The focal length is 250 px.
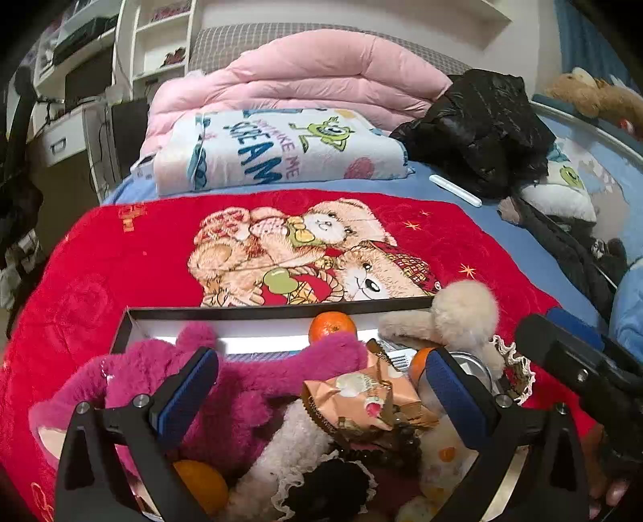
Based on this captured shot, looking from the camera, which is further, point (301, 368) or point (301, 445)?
point (301, 368)

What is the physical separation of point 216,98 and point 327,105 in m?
0.404

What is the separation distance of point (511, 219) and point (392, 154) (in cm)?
38.0

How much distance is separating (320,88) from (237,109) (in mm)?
298

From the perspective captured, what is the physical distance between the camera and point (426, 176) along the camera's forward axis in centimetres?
64.9

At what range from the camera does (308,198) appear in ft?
1.361

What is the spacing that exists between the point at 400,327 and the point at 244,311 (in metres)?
0.130

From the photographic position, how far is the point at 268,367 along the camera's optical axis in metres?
0.142

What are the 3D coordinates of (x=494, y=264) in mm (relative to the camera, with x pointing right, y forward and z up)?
(280, 331, 18)

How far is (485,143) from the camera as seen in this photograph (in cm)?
50.9

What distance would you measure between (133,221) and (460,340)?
0.472 metres

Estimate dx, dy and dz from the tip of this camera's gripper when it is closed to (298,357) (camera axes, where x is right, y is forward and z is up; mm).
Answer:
(-15, 19, -17)

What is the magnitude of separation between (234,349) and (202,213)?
25.7 cm

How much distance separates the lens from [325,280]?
274mm

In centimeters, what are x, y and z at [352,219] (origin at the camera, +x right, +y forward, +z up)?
(4.8, 38.4, 8.9)

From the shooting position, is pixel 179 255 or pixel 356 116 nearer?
pixel 179 255

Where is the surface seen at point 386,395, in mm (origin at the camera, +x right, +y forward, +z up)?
(32, 111, -61)

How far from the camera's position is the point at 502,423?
0.168 ft

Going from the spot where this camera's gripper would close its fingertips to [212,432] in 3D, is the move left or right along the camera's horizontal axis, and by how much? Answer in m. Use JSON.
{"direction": "left", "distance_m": 0.056}

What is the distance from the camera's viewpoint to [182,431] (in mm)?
65

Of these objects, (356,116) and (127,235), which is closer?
(127,235)

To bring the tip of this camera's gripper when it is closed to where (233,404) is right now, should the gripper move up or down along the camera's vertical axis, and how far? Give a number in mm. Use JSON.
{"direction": "down", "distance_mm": 34}

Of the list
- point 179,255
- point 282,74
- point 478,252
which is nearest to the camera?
point 179,255

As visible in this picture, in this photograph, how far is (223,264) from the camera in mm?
271

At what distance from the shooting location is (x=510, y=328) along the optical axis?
0.236 meters

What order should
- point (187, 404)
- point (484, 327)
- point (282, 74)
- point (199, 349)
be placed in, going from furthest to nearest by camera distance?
point (282, 74) → point (484, 327) → point (199, 349) → point (187, 404)

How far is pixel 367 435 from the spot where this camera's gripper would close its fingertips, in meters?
0.058
